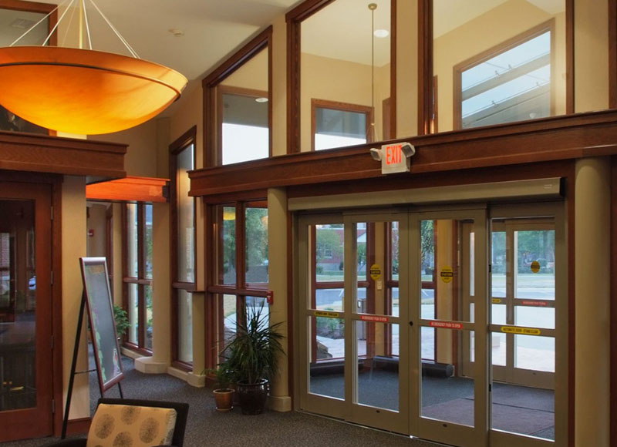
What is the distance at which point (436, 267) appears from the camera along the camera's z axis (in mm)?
5238

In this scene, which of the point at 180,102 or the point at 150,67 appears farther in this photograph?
the point at 180,102

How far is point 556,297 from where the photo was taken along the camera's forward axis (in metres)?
4.53

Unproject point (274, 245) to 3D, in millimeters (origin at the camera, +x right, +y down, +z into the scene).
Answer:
(-359, 230, 6270)

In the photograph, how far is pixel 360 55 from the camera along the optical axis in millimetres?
5598

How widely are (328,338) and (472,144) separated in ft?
8.32

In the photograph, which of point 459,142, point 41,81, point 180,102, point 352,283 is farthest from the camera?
point 180,102

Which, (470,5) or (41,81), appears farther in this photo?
(470,5)

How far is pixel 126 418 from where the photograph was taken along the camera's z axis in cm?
344

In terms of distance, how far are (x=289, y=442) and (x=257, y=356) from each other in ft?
3.48

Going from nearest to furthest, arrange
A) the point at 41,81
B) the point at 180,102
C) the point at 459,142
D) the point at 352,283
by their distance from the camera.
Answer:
the point at 41,81, the point at 459,142, the point at 352,283, the point at 180,102

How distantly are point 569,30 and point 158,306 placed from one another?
645 cm

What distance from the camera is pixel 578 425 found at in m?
4.17

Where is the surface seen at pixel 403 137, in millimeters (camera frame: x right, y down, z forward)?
(821, -741, 5160)

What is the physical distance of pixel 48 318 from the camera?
538 cm

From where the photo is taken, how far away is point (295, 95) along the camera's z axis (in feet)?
20.5

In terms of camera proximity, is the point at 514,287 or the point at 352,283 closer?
the point at 514,287

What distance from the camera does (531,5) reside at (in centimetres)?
450

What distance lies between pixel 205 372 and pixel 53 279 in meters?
2.52

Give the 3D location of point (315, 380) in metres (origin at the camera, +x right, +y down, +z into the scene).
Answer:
(0.07, 1.63, 6.21)

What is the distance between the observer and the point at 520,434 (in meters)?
4.69

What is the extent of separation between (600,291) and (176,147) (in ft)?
20.7

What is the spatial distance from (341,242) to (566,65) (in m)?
2.67
